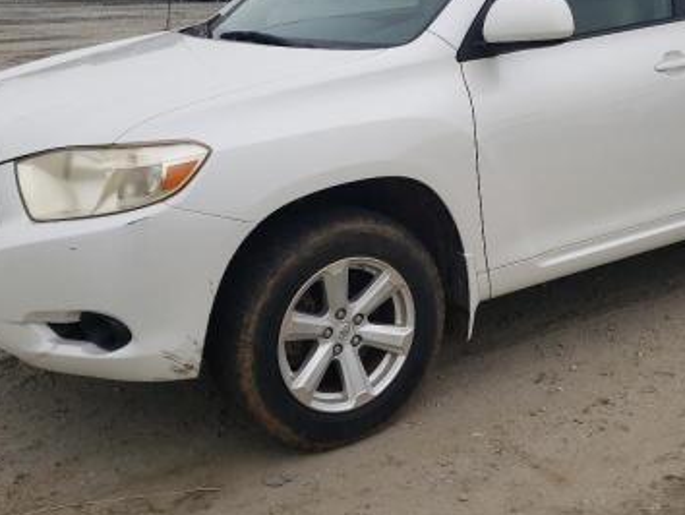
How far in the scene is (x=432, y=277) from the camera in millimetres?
3581

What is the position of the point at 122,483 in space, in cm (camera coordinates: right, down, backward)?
(-70, 72, -349)

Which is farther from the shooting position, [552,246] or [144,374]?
[552,246]

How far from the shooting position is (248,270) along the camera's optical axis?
3.26 metres

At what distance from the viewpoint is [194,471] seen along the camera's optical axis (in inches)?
139

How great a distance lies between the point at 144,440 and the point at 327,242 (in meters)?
1.03

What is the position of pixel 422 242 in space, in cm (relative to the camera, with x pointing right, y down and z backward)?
(29, -5, -375)

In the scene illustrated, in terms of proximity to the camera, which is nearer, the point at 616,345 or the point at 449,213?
the point at 449,213

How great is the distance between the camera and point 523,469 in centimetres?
339

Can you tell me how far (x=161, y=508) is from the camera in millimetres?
3333

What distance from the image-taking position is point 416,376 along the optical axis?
366cm

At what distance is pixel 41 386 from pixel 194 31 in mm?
1605

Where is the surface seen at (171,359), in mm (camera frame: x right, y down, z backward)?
(-502, 299, -3199)

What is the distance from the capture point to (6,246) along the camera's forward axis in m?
3.15

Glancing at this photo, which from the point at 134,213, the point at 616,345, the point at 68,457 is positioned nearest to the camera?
the point at 134,213

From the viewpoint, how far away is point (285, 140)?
10.5ft

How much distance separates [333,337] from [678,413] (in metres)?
1.29

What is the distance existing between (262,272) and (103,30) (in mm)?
17337

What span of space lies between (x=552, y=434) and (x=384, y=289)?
785 millimetres

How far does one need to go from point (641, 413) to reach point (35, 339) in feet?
6.74

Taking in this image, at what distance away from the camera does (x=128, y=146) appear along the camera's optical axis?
10.2 ft

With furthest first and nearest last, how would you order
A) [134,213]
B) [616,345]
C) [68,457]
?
[616,345], [68,457], [134,213]
